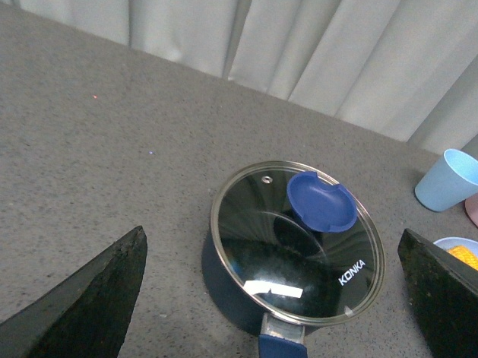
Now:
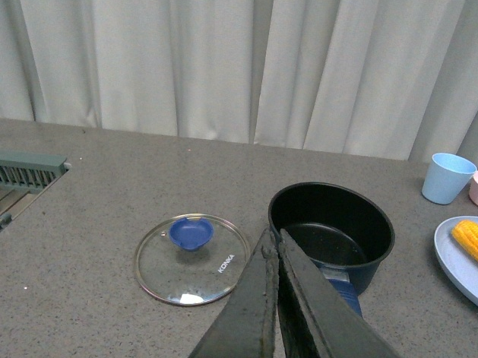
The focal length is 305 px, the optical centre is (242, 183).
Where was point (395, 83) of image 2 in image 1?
[429, 42]
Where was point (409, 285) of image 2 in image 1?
[375, 322]
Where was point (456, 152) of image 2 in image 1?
[464, 148]
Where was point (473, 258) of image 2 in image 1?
hidden
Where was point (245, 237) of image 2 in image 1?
[181, 219]
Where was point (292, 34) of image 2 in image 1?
out of view
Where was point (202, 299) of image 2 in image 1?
hidden
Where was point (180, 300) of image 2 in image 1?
hidden
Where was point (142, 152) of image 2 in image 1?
[70, 59]
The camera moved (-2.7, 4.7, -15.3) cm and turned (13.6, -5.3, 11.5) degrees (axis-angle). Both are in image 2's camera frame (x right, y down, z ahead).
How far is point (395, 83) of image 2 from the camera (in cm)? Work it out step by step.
In image 1: (429, 42)
Lens distortion: small
With the camera's turn undone = (429, 42) rotated by (-13.6, 5.3, -11.5) degrees = (426, 82)
Parallax in x = 426 - 395 = 31 px
Pixels from centre = 426 - 242 = 184 px
Depth = (focal length × move right - pixels from centre × move ahead) / parallax = (305 × (-2.7) - 184 × (-15.3)) / 31 = (-823.5 - (-2815.2)) / 31 = 1991.7 / 31 = 64.2 cm
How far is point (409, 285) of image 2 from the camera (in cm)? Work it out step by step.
In image 1: (375, 322)
Lens distortion: small
With the camera's turn undone = (375, 322) rotated by (-13.6, 5.3, -11.5) degrees = (472, 392)
Parallax in y = 392 - 285 = 107 px
Pixels from centre = 392 - 183 = 209 px
Depth = (focal length × move down - pixels from centre × move ahead) / parallax = (305 × 4.7 - 209 × (-15.3)) / 107 = (1433.5 - (-3197.7)) / 107 = 4631.2 / 107 = 43.3 cm
